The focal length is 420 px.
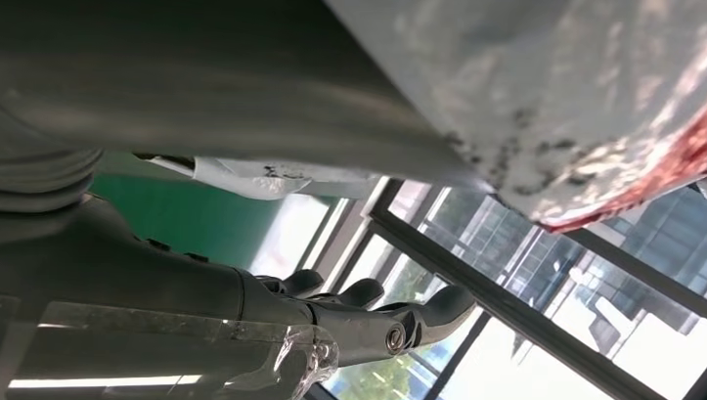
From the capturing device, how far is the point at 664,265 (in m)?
2.027

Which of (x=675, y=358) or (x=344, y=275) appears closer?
(x=675, y=358)

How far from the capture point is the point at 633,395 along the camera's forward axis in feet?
6.587

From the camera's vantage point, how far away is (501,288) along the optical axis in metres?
2.379

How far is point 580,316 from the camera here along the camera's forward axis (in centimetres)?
219.6

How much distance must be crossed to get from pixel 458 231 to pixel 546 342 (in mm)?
769

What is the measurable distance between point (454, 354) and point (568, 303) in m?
0.711

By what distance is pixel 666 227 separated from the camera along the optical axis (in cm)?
203.2

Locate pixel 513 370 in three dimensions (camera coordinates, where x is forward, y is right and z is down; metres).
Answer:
(2.299, 0.892, 0.945)

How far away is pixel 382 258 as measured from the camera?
8.992 feet

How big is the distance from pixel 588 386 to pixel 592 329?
29.1 cm

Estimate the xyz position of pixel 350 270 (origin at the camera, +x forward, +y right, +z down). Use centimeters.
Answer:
(282.6, -1.7, 47.1)

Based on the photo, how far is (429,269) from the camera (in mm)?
2569

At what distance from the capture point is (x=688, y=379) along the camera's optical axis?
1958 millimetres

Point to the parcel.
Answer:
(588, 77)

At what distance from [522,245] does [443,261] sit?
0.462 metres
